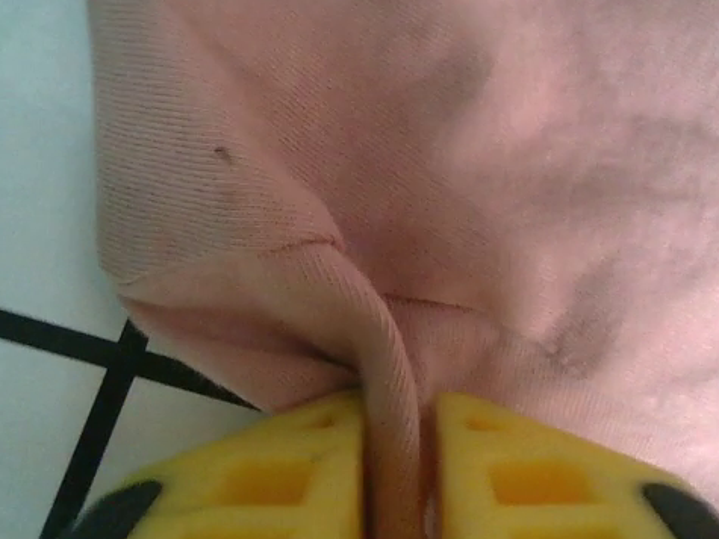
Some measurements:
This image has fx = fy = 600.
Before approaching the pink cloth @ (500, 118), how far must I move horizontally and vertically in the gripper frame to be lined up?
Right: 1.8 centimetres, up: 3.8 centimetres
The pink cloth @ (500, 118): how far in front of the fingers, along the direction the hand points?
3.3 centimetres
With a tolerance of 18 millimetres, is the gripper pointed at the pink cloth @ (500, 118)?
No
